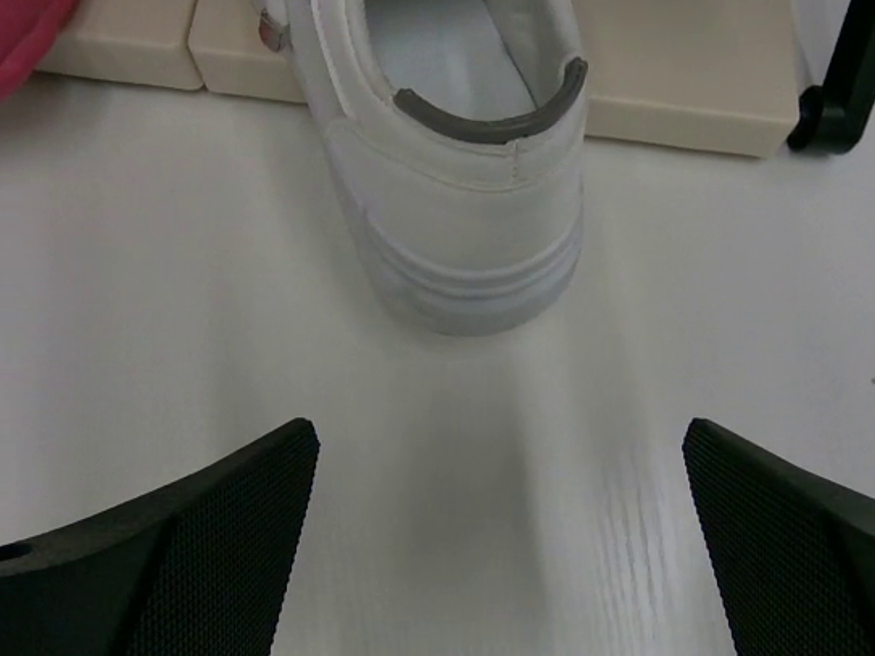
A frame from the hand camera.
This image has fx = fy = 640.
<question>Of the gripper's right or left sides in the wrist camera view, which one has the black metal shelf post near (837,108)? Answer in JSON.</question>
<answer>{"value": "right"}</answer>
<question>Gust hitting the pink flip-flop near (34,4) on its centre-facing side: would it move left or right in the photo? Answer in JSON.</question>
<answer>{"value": "left"}</answer>
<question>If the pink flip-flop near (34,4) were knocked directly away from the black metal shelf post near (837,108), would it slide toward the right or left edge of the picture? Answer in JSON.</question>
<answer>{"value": "left"}</answer>
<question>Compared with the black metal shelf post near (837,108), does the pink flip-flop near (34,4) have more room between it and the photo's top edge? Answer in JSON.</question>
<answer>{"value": "no"}</answer>
